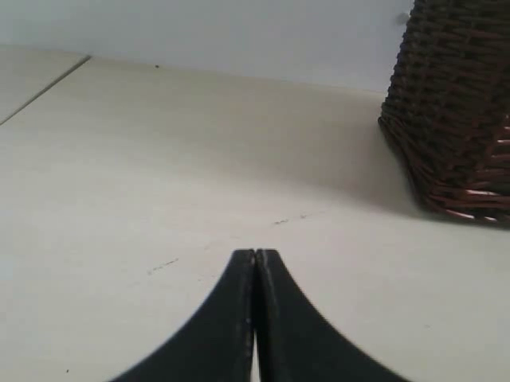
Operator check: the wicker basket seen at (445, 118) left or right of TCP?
right
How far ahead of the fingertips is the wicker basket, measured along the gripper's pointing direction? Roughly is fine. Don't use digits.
two hundred ninety-one millimetres
